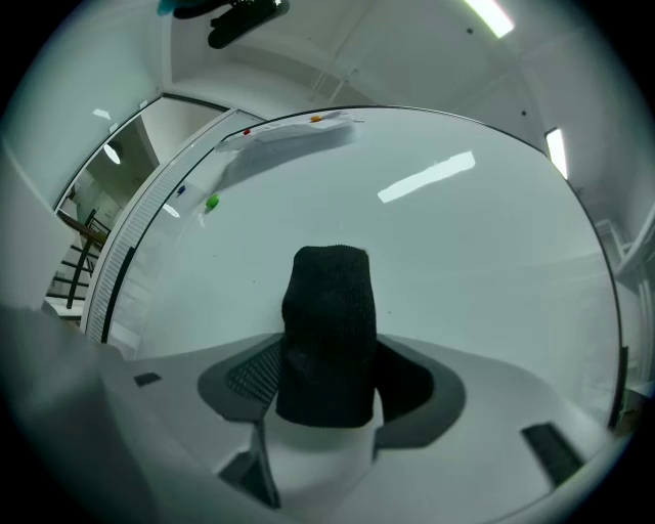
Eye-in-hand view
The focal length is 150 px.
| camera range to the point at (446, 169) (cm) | 14.2 |
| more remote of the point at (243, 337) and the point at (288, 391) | point at (243, 337) |
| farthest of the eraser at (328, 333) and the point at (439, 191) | point at (439, 191) |
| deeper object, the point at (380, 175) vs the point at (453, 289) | point at (380, 175) |
